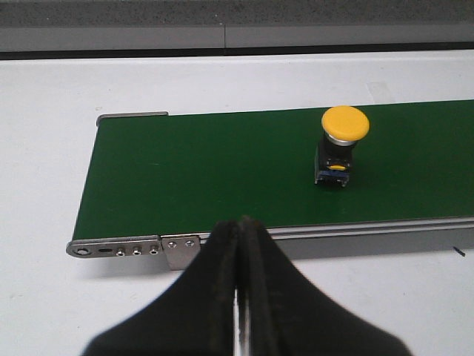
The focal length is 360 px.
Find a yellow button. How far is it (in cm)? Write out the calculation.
Pixel: (344, 122)
Edge pixels: (322, 123), (369, 123)
Size in the image = 369 - 322 = 47 px
Physical size ≈ 3.8 cm
Depth = focal length · physical size / size in the image = 360 · 3.8 / 47 = 29.1 cm
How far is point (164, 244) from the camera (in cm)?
32.1
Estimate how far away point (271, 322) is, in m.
0.067
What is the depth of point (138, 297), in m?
0.351
